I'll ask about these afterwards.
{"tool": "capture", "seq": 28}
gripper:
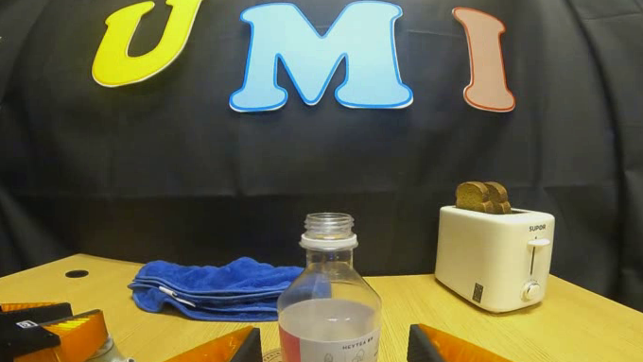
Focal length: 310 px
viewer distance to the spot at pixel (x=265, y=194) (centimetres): 53
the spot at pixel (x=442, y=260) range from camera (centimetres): 46
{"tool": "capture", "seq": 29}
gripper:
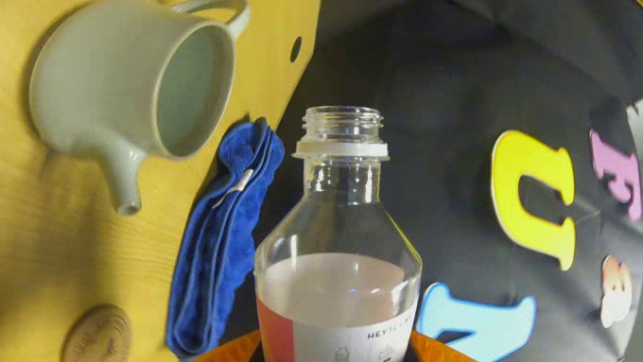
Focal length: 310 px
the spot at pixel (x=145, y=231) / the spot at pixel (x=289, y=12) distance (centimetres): 38
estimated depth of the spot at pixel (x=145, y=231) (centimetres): 19
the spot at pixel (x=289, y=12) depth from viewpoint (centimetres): 38
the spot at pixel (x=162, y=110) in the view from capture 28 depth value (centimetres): 54
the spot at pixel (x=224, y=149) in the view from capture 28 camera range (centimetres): 53
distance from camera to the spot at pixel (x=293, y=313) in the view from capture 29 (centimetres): 8
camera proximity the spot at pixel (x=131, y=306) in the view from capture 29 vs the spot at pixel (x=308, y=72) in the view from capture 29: spot at pixel (x=131, y=306) in the view from capture 29
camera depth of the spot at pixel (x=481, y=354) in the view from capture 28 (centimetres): 9
